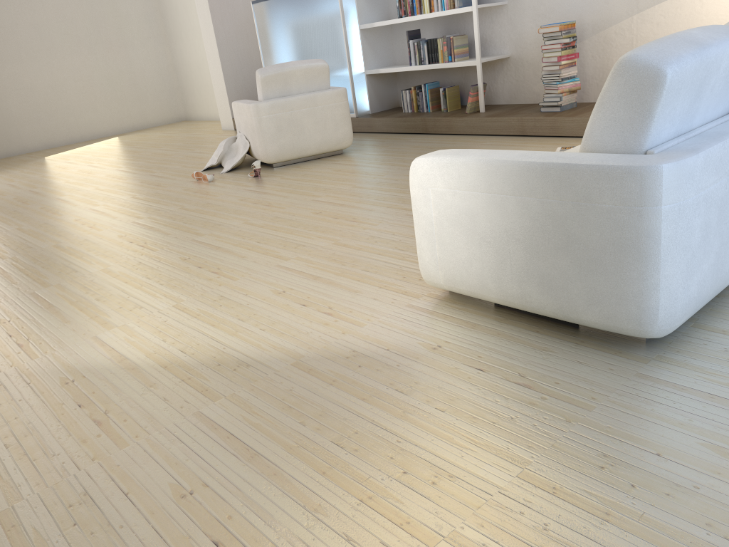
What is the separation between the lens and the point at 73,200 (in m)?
5.48

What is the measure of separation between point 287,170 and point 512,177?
371 cm

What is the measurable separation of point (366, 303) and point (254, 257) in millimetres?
974

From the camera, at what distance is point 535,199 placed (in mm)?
1870

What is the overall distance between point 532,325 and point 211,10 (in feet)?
25.2

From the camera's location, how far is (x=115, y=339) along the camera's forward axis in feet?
8.16

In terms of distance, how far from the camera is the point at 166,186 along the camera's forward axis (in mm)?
5467

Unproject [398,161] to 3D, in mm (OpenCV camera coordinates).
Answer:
(274, -907, 5108)

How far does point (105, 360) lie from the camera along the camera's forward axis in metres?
2.32

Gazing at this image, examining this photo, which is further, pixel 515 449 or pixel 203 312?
pixel 203 312

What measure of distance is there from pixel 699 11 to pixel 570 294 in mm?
3917

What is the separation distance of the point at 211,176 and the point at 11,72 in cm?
626

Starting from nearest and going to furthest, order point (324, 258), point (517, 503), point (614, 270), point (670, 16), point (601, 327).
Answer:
point (517, 503)
point (614, 270)
point (601, 327)
point (324, 258)
point (670, 16)

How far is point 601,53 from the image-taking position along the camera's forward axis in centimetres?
534

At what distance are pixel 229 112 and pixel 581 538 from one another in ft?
27.6

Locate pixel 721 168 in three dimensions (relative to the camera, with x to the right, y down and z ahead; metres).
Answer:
(0.99, -0.29, 1.76)

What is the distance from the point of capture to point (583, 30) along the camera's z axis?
539 cm

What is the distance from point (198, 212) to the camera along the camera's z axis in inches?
172

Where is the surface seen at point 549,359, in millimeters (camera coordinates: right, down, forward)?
(555, 257, 1889)

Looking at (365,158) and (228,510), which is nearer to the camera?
(228,510)

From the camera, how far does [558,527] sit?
4.18 ft

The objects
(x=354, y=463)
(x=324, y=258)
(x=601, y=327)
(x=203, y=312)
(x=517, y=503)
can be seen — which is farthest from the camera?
(x=324, y=258)

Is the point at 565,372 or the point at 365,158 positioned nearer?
the point at 565,372
